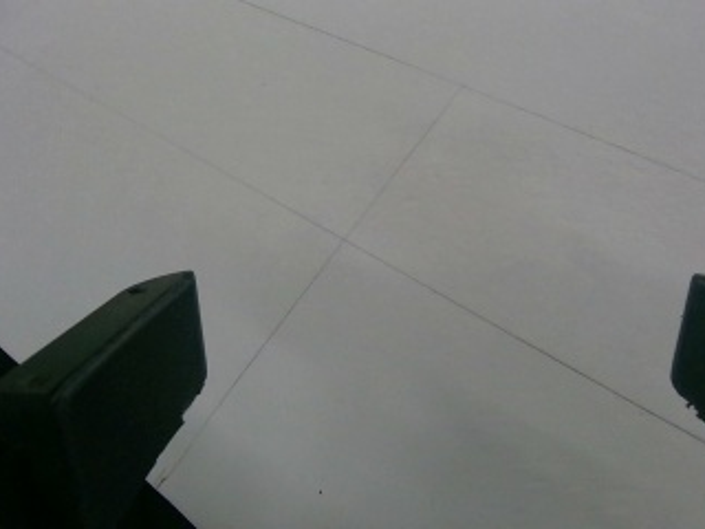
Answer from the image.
Along the camera's viewing axis, the point at (146,247) is 21.1 cm out.
The estimated depth of the point at (316,106) from the camera is 22.7 cm.
Between the point at (316,106) and the point at (146,247), the distance is 9.9 cm.
The point at (617,446) sits 14.4 cm from the camera.
